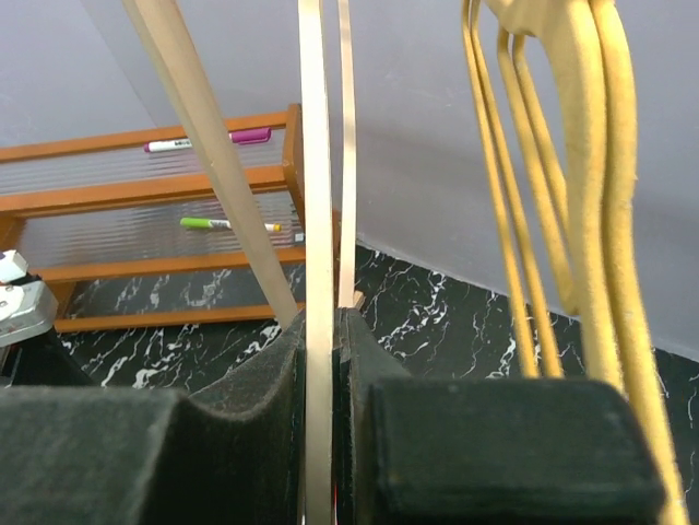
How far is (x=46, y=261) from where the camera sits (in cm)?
59.1

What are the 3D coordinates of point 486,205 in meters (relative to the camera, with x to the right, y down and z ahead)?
(0.172, -0.078, 0.542)

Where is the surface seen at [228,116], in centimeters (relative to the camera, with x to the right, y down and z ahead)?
(-19.1, -23.6, 67.3)

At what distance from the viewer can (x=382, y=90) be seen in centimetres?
49.4

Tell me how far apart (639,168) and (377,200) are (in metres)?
0.332

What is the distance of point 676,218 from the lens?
0.431 meters

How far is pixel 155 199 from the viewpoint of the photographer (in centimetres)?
43.0

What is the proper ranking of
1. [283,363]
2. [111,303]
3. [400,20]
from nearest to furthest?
[283,363] → [400,20] → [111,303]

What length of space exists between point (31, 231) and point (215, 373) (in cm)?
35.2

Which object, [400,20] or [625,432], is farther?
[400,20]

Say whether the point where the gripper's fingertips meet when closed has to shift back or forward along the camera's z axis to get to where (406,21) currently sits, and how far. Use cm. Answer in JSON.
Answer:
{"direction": "forward", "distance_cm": 26.9}

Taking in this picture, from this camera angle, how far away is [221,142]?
28.8 centimetres

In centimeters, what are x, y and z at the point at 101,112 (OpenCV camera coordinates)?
(-42.4, -26.2, 72.3)

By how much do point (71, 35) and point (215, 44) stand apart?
258 mm

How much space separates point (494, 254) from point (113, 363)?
59.5cm

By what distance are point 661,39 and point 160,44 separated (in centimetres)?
36.4

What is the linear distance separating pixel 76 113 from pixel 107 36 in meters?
0.131

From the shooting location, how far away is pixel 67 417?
3.2cm

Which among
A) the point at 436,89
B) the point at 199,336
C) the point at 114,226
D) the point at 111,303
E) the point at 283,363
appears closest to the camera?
the point at 283,363

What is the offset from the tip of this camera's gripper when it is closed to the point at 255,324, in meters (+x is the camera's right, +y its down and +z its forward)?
(-0.139, 0.072, 0.516)

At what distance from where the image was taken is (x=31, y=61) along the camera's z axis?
61.4 centimetres

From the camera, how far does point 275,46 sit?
525mm

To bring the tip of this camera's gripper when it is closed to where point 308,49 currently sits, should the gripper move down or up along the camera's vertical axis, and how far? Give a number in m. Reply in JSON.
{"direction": "up", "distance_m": 0.079}

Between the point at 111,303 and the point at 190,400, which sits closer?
the point at 190,400

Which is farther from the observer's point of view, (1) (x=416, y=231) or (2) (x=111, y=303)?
(2) (x=111, y=303)

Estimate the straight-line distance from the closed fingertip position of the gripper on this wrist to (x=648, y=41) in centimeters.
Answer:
36.3

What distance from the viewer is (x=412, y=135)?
52.0cm
